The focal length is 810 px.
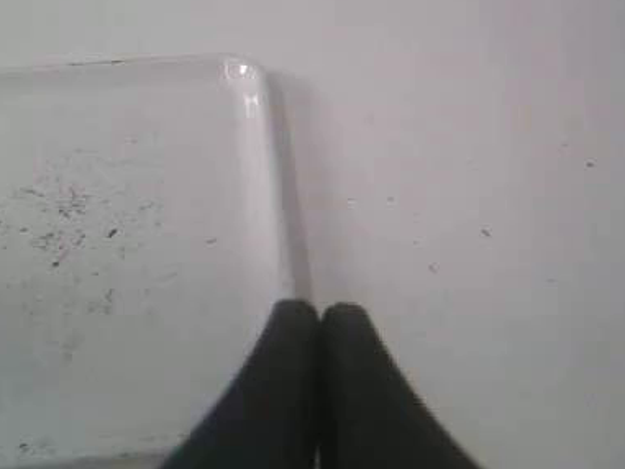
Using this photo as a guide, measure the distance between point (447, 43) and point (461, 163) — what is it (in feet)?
0.409

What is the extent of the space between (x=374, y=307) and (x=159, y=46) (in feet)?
0.842

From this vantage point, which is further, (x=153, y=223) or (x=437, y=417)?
(x=153, y=223)

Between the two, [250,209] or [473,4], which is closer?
[250,209]

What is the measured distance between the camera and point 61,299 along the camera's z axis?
0.345m

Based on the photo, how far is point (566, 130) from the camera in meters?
0.424

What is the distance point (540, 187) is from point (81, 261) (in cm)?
21.7

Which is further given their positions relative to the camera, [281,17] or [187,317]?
[281,17]

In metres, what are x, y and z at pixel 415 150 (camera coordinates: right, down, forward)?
(0.054, -0.044, 0.416)

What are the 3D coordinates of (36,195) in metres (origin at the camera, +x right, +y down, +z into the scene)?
(-0.134, -0.019, 0.397)

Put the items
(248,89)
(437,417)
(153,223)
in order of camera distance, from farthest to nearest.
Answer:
(248,89) > (153,223) > (437,417)

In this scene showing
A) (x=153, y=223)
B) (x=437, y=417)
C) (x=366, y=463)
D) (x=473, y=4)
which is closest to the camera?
(x=366, y=463)

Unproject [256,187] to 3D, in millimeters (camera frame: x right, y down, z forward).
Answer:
(-27, -23, 396)

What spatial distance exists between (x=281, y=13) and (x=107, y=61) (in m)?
0.121

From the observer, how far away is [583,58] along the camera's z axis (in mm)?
477

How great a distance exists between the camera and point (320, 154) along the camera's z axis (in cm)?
41.7

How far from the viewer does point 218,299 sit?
34.2cm

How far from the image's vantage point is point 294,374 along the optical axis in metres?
0.096

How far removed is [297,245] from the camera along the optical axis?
0.367 meters

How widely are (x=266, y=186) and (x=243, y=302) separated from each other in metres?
0.076

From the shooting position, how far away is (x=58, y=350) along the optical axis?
32.5 cm

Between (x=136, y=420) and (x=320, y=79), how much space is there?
0.791 ft

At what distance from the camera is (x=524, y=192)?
0.387 metres
